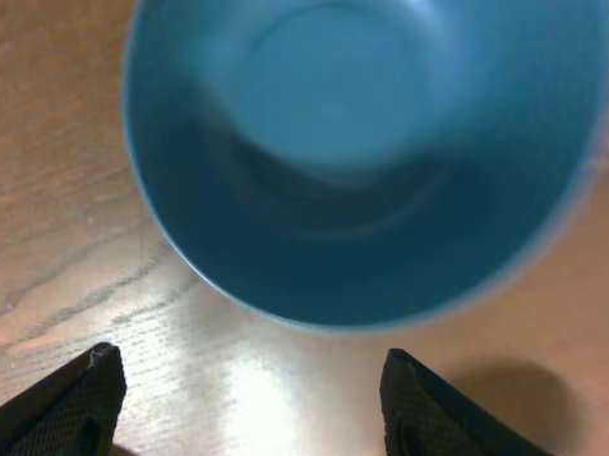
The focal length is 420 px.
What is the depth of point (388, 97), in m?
0.200
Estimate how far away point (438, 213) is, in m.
0.194
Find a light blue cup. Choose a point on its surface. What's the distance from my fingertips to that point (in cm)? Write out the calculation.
Where the fingertips would meet: pixel (245, 380), depth ≈ 9.5 cm
Light blue cup: pixel (365, 133), depth ≈ 20.4 cm
Ahead = object depth - fingertip depth = 20.4 - 9.5 = 10.9 cm
Right of the fingertips ≈ 5.9 cm
Down from the fingertips ≈ -8.2 cm
Total distance = √(ahead² + right² + down²) = √(10.9² + 5.9² + (-8.2)²) = 14.9 cm
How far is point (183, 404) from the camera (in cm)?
24.9
